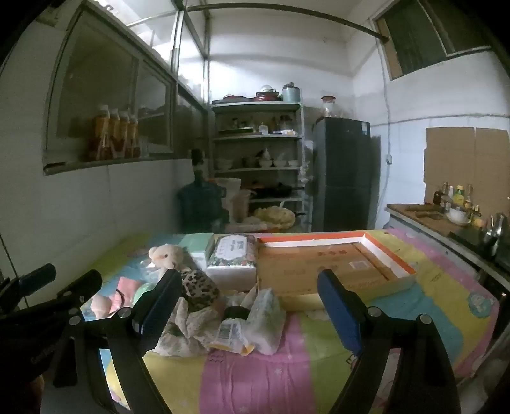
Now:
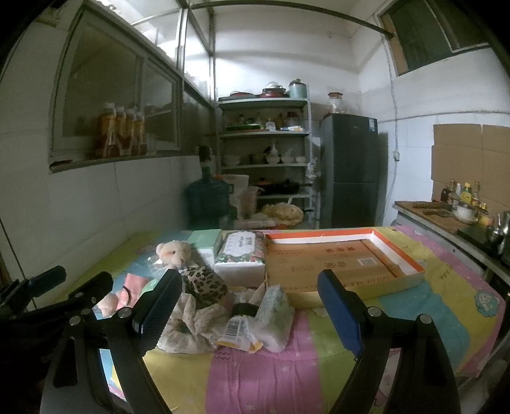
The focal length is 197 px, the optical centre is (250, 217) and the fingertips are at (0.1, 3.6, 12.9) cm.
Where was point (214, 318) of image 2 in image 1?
[207, 321]
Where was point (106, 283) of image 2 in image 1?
[96, 283]
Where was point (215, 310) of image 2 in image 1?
[207, 313]
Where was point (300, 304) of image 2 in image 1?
[292, 307]
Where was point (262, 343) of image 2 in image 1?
[254, 345]
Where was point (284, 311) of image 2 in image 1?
[275, 314]
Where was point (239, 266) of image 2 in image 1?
[231, 270]
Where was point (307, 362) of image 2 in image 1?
[300, 365]
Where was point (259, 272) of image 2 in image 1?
[251, 276]
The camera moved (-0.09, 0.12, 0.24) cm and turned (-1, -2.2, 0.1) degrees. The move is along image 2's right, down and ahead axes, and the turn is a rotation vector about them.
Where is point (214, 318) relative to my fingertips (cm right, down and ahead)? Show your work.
In image 1: (207, 321)
Lens distortion: too large to triangulate
Depth by eye ≈ 22.0 cm
Right of the camera ≈ -4.5 cm
Down from the camera ≈ 12.6 cm
From the fingertips = (right, down, depth) - fingertips = (-4.5, 12.6, 22.0) - (0.1, 3.6, 12.9) = (-4.6, 9.0, 9.1) cm
Between the fingers? no
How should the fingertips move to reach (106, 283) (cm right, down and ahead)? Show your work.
In image 1: (96, 283)
Lens distortion: too large to triangulate
Depth by eye ≈ 12.7 cm
Right of the camera ≈ -12.2 cm
Down from the camera ≈ 5.6 cm
From the fingertips = (right, down, depth) - fingertips = (-12.2, 5.6, 12.7) - (0.1, 3.6, 12.9) = (-12.3, 2.0, -0.2) cm
Between the fingers? no
